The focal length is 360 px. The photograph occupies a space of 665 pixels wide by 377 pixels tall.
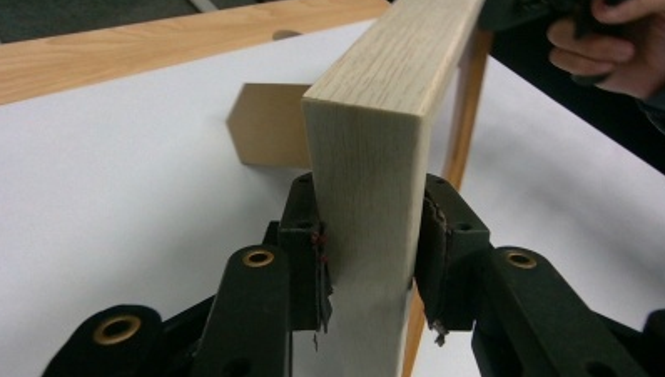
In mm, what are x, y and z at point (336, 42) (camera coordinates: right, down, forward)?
(5, -176, 436)

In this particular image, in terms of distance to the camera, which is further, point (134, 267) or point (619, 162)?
point (619, 162)

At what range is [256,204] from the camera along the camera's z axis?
0.862 feet

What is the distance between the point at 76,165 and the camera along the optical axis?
241 mm

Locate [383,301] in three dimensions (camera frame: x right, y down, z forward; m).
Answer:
(0.014, 0.030, 0.096)

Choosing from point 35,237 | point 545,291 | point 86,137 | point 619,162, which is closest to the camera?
point 545,291

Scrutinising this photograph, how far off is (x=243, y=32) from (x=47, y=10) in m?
1.284

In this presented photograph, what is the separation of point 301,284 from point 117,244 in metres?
0.184

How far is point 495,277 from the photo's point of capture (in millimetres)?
68

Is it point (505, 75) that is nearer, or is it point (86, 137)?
point (86, 137)

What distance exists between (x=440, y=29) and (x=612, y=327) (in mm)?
75

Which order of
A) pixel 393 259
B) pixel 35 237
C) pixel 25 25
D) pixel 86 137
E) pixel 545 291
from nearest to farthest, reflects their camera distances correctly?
pixel 545 291, pixel 393 259, pixel 35 237, pixel 86 137, pixel 25 25

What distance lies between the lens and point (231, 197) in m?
0.260

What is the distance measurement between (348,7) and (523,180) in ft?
1.199

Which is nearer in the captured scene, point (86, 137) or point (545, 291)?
point (545, 291)

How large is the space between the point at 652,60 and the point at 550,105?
0.260 metres

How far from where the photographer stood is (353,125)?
0.224 ft

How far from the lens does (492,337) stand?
0.071 metres

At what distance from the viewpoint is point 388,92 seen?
69 millimetres

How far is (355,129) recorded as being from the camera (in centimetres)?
6.8

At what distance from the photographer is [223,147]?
0.940 ft

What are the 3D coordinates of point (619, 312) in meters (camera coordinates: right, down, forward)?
(0.236, 0.103, 0.295)

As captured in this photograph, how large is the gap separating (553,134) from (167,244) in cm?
44.8
